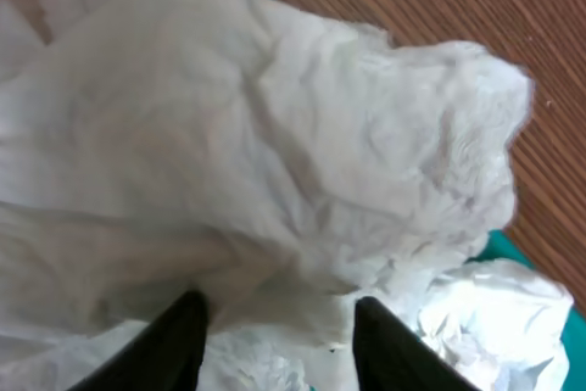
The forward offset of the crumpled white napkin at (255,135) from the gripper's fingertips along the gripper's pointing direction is 2.3 cm.
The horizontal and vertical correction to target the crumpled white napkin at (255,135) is 0.6 cm to the left and 3.7 cm up.
